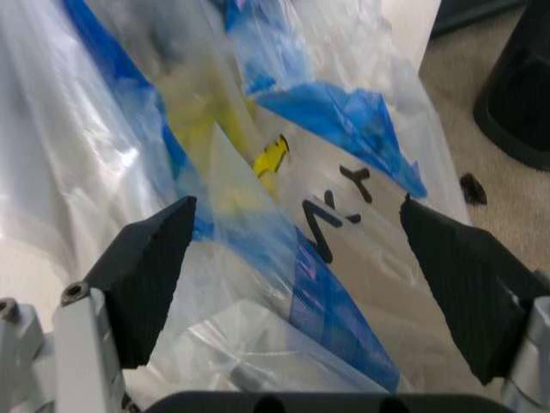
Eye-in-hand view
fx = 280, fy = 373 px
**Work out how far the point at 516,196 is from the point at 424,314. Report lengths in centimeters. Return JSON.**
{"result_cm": 31.5}

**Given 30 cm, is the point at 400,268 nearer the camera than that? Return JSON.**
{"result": false}

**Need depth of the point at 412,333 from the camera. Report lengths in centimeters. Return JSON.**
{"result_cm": 51.6}

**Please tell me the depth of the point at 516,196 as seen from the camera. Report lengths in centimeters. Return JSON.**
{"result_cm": 61.4}

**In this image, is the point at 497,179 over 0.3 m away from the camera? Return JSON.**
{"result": true}

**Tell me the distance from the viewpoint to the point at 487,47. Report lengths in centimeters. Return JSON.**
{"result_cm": 81.3}

